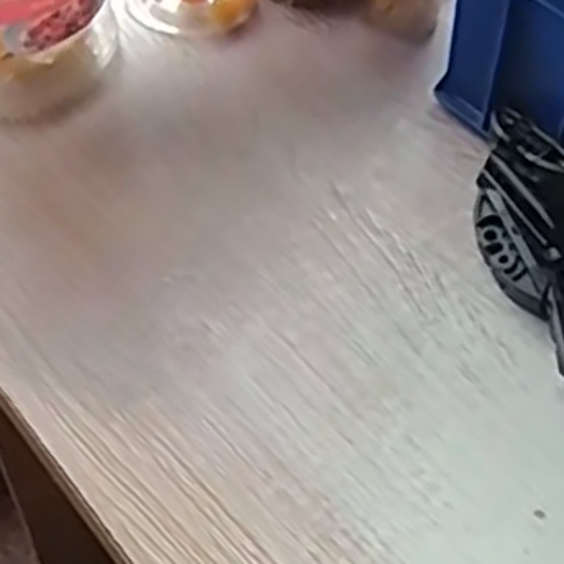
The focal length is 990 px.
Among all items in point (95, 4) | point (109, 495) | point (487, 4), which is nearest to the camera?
point (109, 495)

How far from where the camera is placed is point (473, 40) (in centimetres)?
53.2

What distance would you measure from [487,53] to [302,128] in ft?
0.367

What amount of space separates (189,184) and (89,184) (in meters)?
0.053

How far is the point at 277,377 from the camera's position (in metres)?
0.452

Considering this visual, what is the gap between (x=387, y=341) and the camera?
1.529ft

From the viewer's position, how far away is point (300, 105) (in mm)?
577

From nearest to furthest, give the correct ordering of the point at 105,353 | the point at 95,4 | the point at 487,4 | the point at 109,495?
the point at 109,495 < the point at 105,353 < the point at 487,4 < the point at 95,4

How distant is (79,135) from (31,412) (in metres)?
0.182

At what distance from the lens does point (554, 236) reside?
19.57 inches

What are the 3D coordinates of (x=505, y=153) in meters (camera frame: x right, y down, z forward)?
(0.119, -0.068, 0.521)

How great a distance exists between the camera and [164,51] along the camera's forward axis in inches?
23.76

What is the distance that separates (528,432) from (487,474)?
0.102ft

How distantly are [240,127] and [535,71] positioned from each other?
0.164 m

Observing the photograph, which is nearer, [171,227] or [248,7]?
[171,227]

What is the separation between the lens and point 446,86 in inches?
22.42

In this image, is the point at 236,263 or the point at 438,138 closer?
the point at 236,263

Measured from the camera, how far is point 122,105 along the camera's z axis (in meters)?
0.562

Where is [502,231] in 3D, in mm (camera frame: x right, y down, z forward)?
(110, -25, 488)

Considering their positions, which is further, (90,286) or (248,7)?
(248,7)

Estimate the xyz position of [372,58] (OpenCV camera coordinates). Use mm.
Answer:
(57, -139, 615)

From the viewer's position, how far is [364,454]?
0.429m

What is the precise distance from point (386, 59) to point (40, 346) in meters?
0.291
